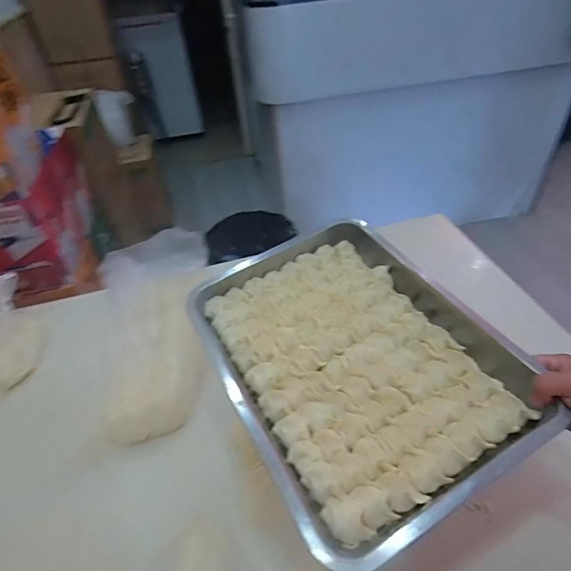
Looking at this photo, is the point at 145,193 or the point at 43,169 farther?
the point at 145,193

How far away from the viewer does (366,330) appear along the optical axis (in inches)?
20.19

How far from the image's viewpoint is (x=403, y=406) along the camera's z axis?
0.436m

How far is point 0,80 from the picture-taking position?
98.1 cm

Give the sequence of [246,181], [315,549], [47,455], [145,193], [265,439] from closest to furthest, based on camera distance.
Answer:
[315,549], [265,439], [47,455], [145,193], [246,181]

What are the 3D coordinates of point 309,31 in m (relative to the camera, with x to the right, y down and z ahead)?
(0.097, -1.030, 1.629)

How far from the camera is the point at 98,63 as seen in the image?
2050 mm

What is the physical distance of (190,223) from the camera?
2336 millimetres

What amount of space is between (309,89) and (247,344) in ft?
5.691

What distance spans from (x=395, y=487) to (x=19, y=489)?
532 millimetres

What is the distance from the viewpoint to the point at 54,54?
1.984 meters

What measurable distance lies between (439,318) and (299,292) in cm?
19.1

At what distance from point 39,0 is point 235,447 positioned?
6.975 feet

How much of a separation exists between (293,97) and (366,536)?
1966 millimetres

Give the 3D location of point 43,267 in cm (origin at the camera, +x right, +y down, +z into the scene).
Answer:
(-67.6, -5.1, 112.4)

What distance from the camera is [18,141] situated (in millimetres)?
1016

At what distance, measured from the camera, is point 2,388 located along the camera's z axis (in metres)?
0.683

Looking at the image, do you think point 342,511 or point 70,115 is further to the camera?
point 70,115

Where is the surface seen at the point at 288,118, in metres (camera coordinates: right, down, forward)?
(0.014, -0.830, 1.996)

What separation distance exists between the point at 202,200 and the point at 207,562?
7.030ft

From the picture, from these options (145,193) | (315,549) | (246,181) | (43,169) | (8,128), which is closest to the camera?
(315,549)

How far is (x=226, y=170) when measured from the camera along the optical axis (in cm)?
245.3
